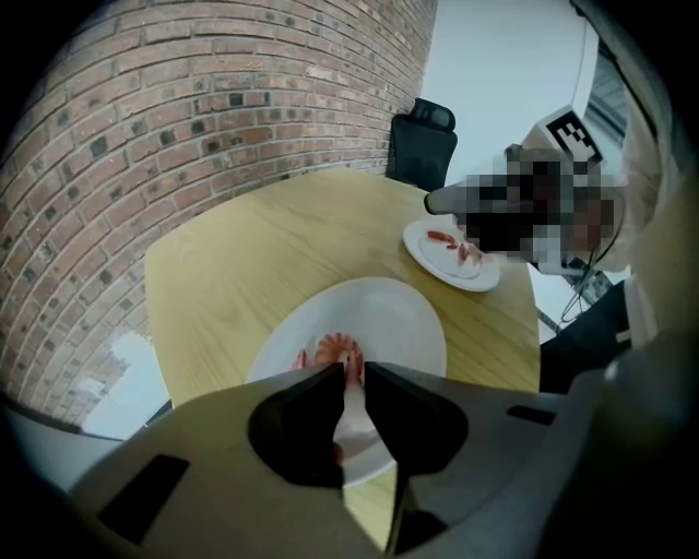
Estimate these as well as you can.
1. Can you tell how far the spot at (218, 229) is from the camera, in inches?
That's 9.1 in.
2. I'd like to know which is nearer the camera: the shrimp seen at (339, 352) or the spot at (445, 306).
The shrimp seen at (339, 352) sits closer.
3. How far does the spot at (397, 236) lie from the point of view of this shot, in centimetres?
Looks like 24.5 cm.
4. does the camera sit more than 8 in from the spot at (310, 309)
Nope.
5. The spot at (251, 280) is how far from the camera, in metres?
The camera is 0.170 m from the spot at (251, 280).
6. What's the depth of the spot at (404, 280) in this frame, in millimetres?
186 mm.
